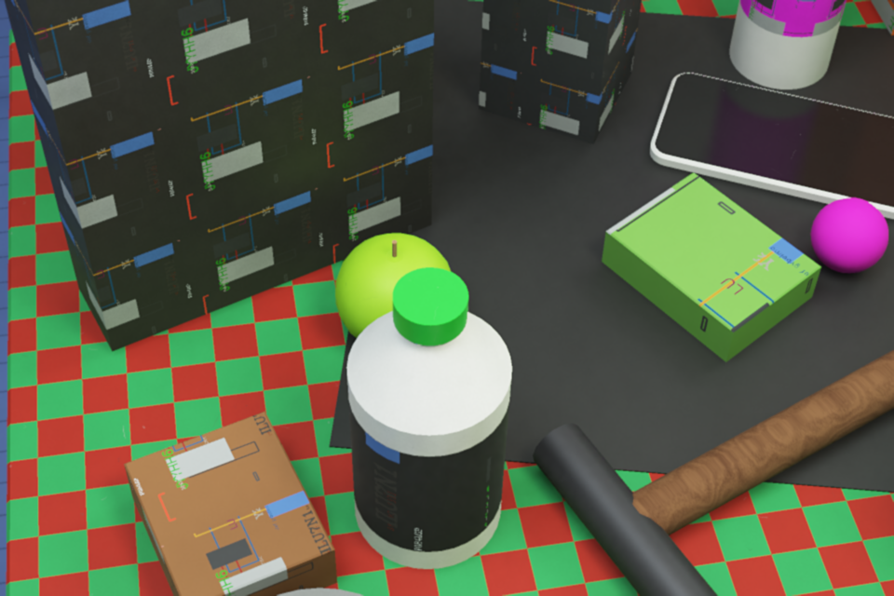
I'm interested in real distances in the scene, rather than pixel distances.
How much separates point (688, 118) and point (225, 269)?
0.287 metres

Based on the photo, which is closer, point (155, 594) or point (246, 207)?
point (155, 594)

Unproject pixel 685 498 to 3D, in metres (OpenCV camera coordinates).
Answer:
(0.109, 0.091, 0.695)

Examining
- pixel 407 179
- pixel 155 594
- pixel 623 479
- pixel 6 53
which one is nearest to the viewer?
pixel 155 594

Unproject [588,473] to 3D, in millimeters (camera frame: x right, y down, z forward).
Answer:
(65, 80, 700)

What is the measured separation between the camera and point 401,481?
645mm

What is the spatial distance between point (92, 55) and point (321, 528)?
226 mm

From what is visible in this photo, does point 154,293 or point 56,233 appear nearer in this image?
point 154,293

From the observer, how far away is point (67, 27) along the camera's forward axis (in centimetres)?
62.2

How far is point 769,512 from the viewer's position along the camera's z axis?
0.720m

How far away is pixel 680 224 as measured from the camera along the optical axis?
0.803m

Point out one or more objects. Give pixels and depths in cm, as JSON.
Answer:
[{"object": "ball", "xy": [849, 235], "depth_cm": 78.8}]

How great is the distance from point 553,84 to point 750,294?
0.172 metres

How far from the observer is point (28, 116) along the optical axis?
34.90 inches

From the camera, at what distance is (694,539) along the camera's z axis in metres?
0.710

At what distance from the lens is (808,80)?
0.909m

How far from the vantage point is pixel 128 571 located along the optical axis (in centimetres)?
69.5

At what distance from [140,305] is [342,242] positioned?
112mm
